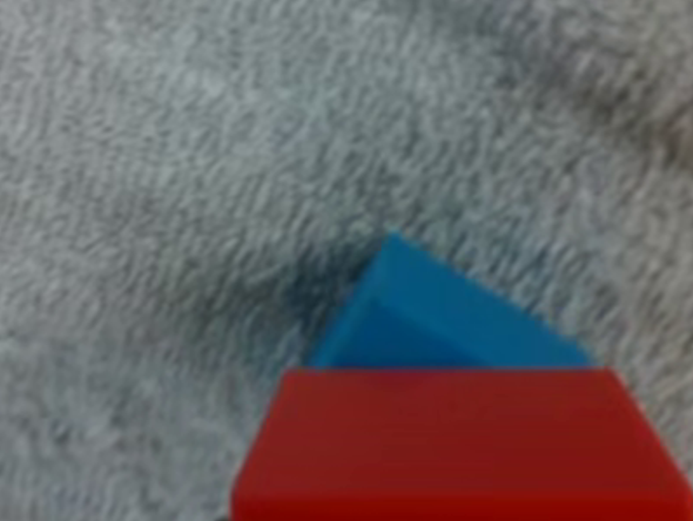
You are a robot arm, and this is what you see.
Measured from the camera, the spot at (x=678, y=450) is 17.7 centimetres away.
The distance separating the spot at (x=364, y=452) and the spot at (x=260, y=385) is roughly 8.3 centimetres.
Between the spot at (x=364, y=452) and the spot at (x=260, y=385), the greater distance from the camera belongs to the spot at (x=260, y=385).
Measured in 3D, the distance from the spot at (x=497, y=229) to the spot at (x=678, y=450) is 5.0 centimetres.
The distance between the lens and the spot at (x=242, y=300) is 17.5 centimetres.
From the viewpoint of this photo, the spot at (x=429, y=154) is 16.7 centimetres away.
Seen from the camera, the spot at (x=497, y=229) lies at a depth of 16.9 centimetres.
The z-distance from the camera to the spot at (x=404, y=115) is 16.5 centimetres.
